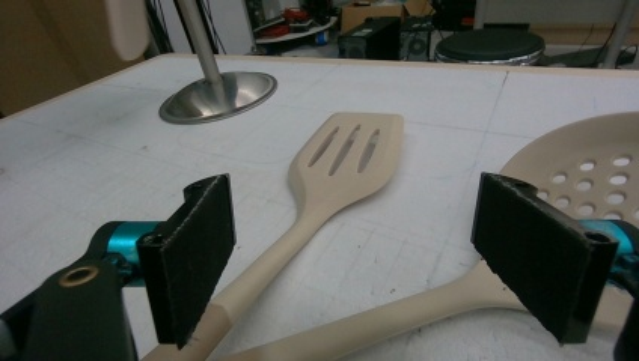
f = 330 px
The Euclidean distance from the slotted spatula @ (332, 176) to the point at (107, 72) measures 204.4cm.
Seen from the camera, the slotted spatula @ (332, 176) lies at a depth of 22.1cm.
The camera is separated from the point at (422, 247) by 17.9cm.
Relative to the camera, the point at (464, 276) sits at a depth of 15.1cm.
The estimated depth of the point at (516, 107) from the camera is 28.0cm.
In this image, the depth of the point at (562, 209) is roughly 16.2cm.
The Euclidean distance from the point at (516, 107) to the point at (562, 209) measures 14.9cm.
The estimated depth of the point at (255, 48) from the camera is 264.3cm.
